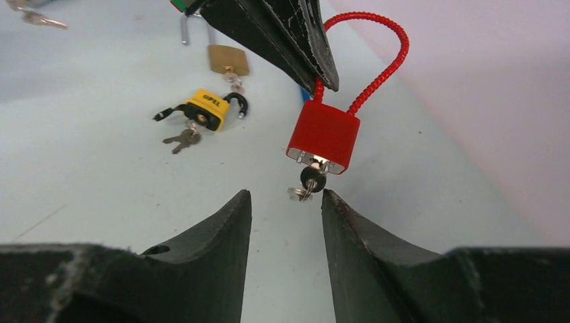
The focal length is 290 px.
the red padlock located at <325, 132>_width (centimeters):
3
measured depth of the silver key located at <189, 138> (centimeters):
34
